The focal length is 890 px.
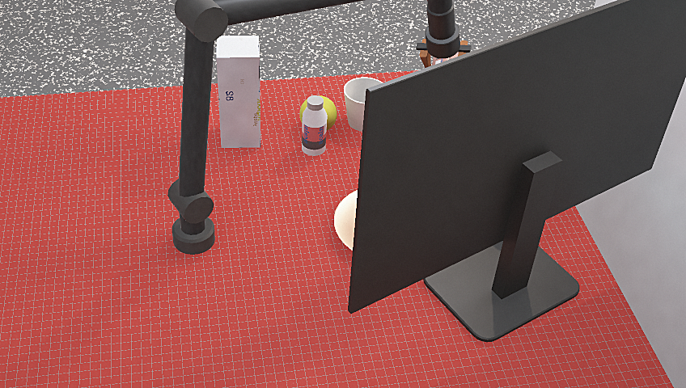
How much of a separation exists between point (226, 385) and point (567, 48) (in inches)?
26.47

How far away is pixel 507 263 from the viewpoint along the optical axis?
1.385 m

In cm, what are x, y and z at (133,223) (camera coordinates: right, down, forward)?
(-36.0, 5.1, 153.5)

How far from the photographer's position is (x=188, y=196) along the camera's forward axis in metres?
1.416

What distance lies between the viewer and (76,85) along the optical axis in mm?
3212

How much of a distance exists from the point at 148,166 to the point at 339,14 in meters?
2.160

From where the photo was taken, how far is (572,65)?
3.916ft

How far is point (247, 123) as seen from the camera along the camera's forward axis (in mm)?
1660

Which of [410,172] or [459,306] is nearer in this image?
[410,172]

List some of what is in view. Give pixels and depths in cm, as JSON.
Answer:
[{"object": "bottle", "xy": [314, 127], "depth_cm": 164.6}]

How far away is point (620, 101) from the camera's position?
1326mm

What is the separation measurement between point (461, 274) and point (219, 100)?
538mm

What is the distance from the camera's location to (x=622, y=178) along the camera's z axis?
148.2 cm

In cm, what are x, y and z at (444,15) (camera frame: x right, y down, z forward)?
(16.9, -29.6, 148.3)

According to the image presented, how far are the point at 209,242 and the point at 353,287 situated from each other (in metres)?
0.361

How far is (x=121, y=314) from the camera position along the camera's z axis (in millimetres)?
1387

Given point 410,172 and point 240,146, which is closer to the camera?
point 410,172
